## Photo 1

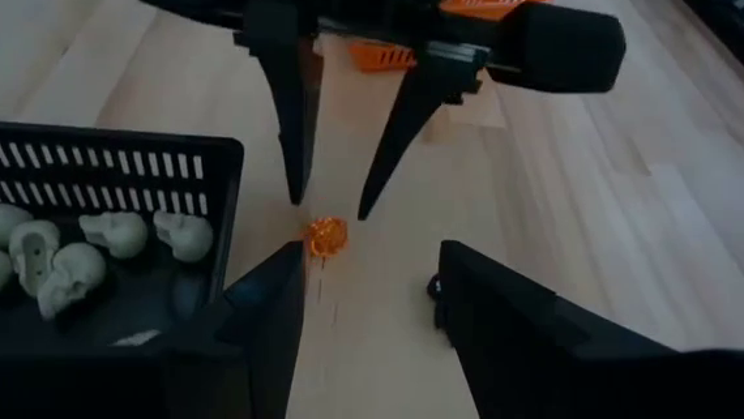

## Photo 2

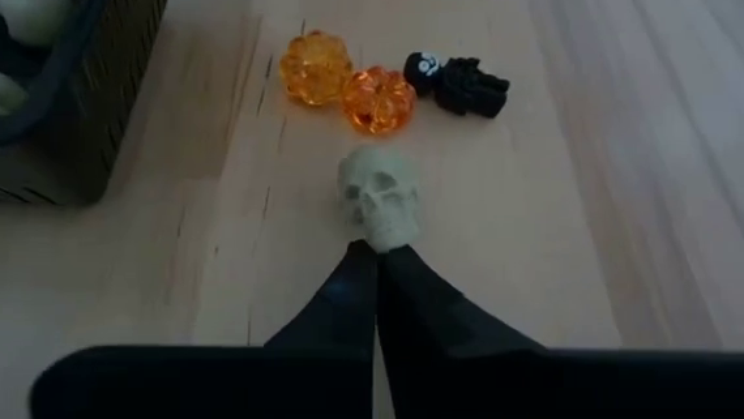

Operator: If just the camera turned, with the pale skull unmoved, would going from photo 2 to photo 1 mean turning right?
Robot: yes
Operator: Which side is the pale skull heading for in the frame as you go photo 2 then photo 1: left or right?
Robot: left
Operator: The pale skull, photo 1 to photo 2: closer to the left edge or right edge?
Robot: right edge
